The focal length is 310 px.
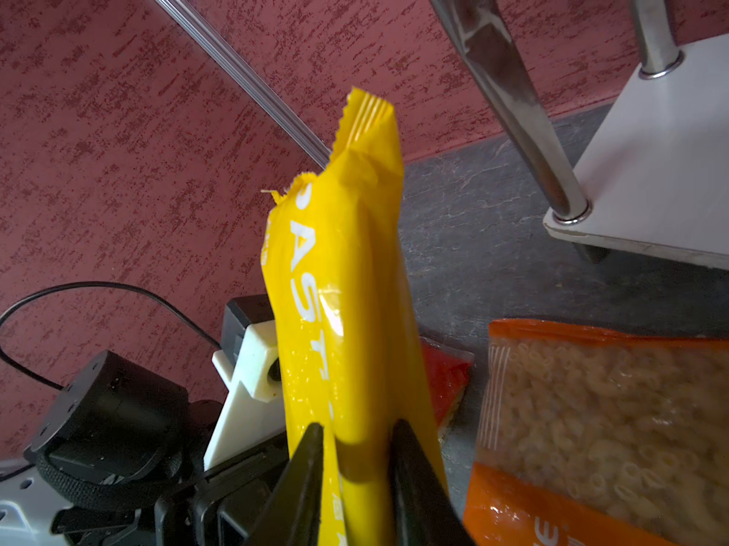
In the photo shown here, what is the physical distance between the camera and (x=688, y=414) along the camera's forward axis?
0.19 metres

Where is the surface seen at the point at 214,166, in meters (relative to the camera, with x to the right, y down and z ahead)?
(-0.340, -0.226, 0.677)

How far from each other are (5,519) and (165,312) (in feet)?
1.57

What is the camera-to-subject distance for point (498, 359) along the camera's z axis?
0.972ft

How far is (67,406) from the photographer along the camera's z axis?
0.17m

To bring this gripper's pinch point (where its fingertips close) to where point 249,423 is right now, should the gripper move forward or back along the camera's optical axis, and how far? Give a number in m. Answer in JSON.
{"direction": "forward", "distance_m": 0.067}

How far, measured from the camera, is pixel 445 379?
0.32m

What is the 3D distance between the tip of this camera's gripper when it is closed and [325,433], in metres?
0.008

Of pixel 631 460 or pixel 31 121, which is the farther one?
pixel 31 121

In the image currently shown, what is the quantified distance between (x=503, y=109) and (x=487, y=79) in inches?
0.96

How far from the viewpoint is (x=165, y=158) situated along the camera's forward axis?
2.023ft

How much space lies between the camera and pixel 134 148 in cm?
58.3

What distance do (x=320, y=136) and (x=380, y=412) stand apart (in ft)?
2.63

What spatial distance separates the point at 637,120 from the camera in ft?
0.93

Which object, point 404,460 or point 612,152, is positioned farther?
point 612,152

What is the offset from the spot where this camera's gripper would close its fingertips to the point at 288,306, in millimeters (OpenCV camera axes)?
(-22, -37, 13)

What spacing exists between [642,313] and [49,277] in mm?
830

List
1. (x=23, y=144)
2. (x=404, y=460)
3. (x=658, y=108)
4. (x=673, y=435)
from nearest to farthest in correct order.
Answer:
(x=404, y=460) < (x=673, y=435) < (x=658, y=108) < (x=23, y=144)

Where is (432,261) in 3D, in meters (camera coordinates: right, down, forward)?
(0.101, -0.017, 0.469)

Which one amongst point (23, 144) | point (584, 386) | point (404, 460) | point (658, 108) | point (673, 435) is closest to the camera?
point (404, 460)

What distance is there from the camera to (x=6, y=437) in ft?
1.65

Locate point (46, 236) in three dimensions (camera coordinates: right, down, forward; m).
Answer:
(-0.560, -0.060, 0.514)

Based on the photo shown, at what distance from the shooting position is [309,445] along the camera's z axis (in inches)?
3.24

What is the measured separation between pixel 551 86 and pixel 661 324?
340mm

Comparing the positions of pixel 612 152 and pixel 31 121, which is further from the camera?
pixel 31 121

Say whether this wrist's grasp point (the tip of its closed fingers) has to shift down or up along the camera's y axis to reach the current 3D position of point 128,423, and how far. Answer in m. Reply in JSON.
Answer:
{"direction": "down", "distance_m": 0.035}

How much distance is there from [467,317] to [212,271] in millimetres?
564
